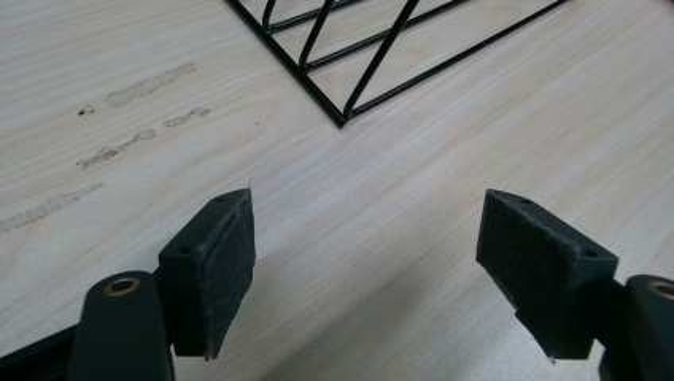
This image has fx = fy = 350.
### Please compare the surface at column 360, row 61 and the surface at column 204, row 121 and say which is nearer to the camera. Reply in plain English.
When the surface at column 360, row 61 and the surface at column 204, row 121 are compared by distance to the camera, the closer is the surface at column 204, row 121.

### Could you estimate how far the surface at column 356, row 335 is from the camera? Use centimeters. A rough figure will do. Reply in plain English.
The camera's distance to the surface at column 356, row 335 comes out to 11 centimetres.

### Am I right that the surface at column 253, row 81 is closer to the camera than the surface at column 85, row 278, or not? Answer yes or no.
no

### depth from camera for the surface at column 625, row 173
Use centimeters. A rough figure will do. Reply in plain English.
The camera sees the surface at column 625, row 173 at a depth of 16 centimetres.

### From the camera, how far is the surface at column 635, row 43? Use centimeters. A rough figure will do. Reply in plain English.
The camera's distance to the surface at column 635, row 43 comes out to 21 centimetres.

### how far away is the surface at column 635, row 43 from the surface at column 204, row 121
Use centimeters. A rough figure will do. Reply in plain English.
The surface at column 204, row 121 and the surface at column 635, row 43 sit about 25 centimetres from each other.

### Estimate the true distance between the surface at column 360, row 61 and the surface at column 625, row 173. Use centimeters. A rough figure will do. Reply in plain English.
Going straight from the surface at column 360, row 61 to the surface at column 625, row 173 covers 14 centimetres.

